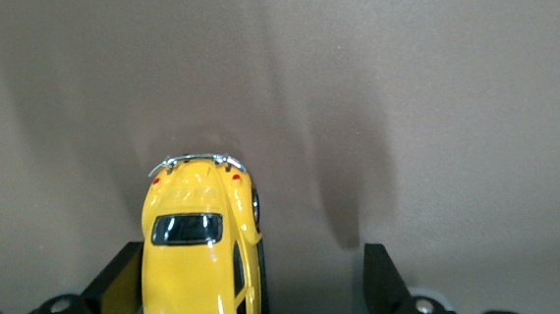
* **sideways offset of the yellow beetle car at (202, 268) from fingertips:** left by 2 cm
